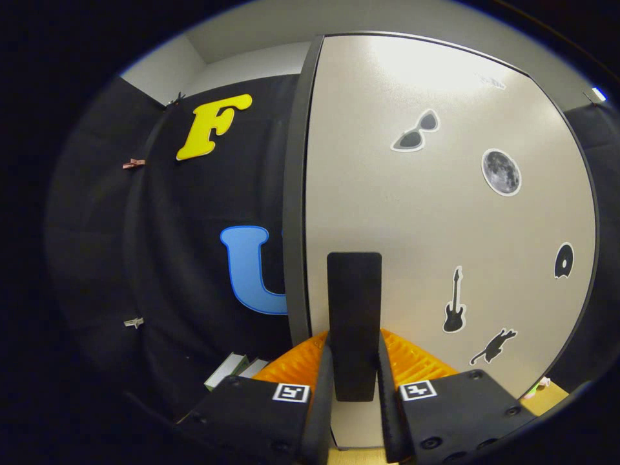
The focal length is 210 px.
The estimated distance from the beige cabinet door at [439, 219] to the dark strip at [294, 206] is 10.8 cm.
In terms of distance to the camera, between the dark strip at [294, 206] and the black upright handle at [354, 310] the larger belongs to the dark strip.
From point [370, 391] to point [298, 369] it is 6.2 cm.
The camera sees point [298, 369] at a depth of 9.1 cm.
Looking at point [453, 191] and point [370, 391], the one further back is point [453, 191].
